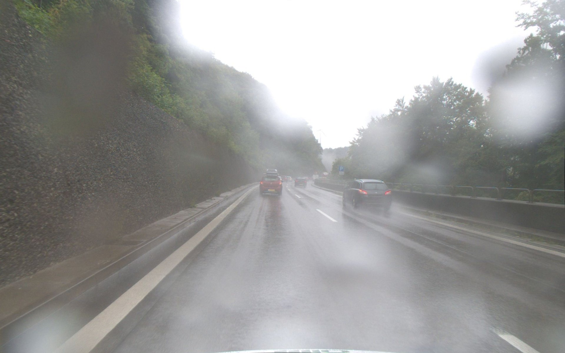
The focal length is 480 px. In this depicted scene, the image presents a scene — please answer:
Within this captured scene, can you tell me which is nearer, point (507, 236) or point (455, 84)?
point (507, 236)

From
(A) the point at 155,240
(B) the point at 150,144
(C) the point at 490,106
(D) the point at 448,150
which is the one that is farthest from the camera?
(D) the point at 448,150

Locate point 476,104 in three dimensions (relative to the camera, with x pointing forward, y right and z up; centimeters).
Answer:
(6127, 2440, 844)

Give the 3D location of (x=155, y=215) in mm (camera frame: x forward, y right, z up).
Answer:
(12967, -3597, -1084)

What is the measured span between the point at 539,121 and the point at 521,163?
5.14 metres

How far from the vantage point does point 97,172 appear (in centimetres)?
975

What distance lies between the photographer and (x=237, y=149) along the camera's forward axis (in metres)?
51.8

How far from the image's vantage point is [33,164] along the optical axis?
715cm

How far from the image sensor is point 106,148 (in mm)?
10608

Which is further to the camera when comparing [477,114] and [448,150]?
[448,150]

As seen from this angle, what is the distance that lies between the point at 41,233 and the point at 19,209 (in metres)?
0.54

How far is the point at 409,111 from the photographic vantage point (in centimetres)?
7036

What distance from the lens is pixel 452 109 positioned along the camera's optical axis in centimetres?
6282

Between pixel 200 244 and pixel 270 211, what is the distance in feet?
80.3

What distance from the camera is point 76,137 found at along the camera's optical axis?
919 centimetres

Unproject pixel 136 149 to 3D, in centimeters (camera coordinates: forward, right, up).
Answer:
(1322, -419, 63)

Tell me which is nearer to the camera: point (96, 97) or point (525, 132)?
point (96, 97)

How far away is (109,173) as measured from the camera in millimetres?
10200

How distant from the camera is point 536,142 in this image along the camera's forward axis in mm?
39119

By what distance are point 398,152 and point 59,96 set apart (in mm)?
52952

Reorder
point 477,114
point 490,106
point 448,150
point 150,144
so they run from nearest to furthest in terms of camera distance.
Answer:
point 150,144
point 490,106
point 477,114
point 448,150

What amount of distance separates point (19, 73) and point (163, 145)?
9.80 metres

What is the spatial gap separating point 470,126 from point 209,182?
127ft
